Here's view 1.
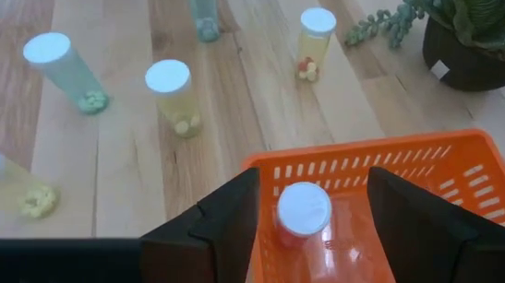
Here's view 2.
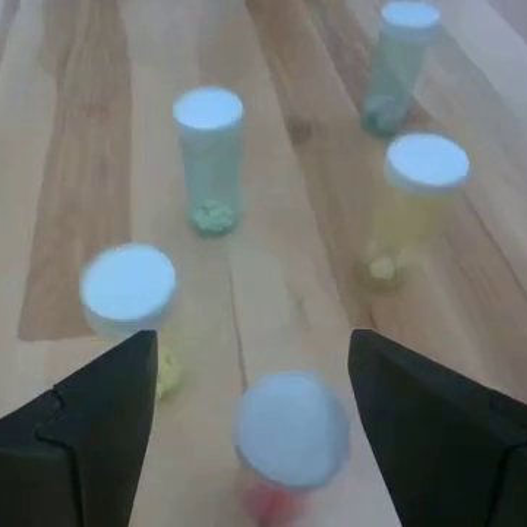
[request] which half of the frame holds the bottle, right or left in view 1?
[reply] left
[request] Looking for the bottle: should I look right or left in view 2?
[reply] right
